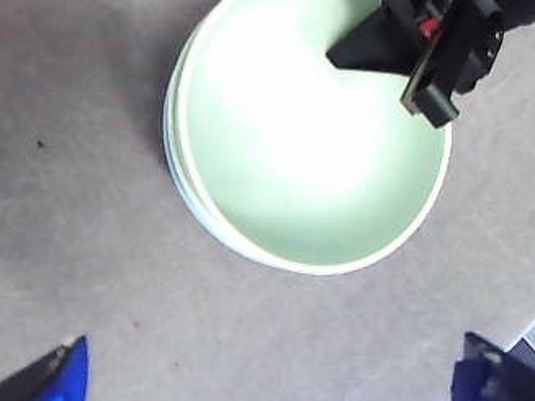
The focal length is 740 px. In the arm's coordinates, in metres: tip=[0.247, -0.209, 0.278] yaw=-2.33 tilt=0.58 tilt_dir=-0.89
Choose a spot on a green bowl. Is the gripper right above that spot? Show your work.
Green bowl: pixel (300, 159)
Spot straight below the gripper: (230, 371)
Error right in the picture ≈ 0.036 m
Error up in the picture ≈ 0.110 m
Picture right, in the arm's axes = (cos(yaw), sin(yaw)) = (cos(-2.33), sin(-2.33)) = (-0.688, -0.725)
Picture up, in the arm's axes = (-sin(yaw), cos(yaw)) = (0.725, -0.688)
Move = error right · picture right + error up · picture up = 0.036 · (-0.688, -0.725) + 0.110 · (0.725, -0.688) = (0.055, -0.102) m
New position = tip + move = (0.247, -0.209) + (0.055, -0.102) = (0.302, -0.311) m
Length of the move = √(0.055² + (-0.102)²) = 0.116 m
Lined up (within 0.02 m)? 0.116 ≥ 0.02, so no
